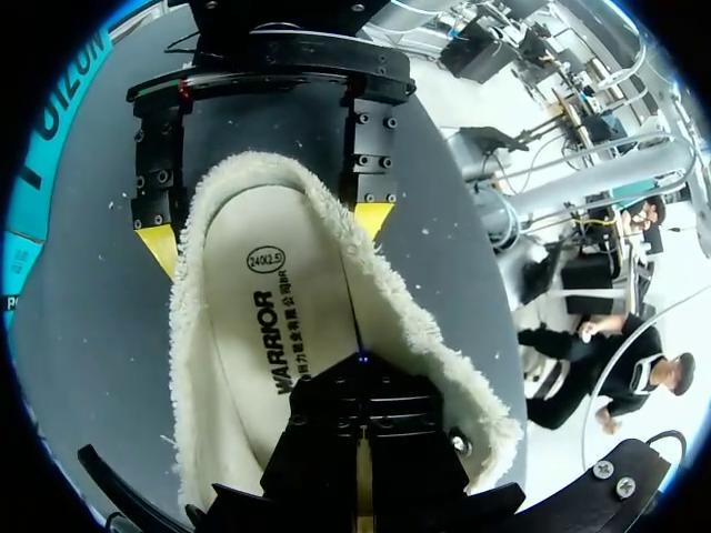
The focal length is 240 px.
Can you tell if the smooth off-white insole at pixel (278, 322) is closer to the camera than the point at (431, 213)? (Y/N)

Y

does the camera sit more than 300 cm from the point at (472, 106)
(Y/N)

N

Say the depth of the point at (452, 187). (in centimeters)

16.8

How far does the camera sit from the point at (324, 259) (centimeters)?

9.8

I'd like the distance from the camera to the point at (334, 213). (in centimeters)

8.5

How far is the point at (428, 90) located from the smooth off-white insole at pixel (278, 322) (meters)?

1.720

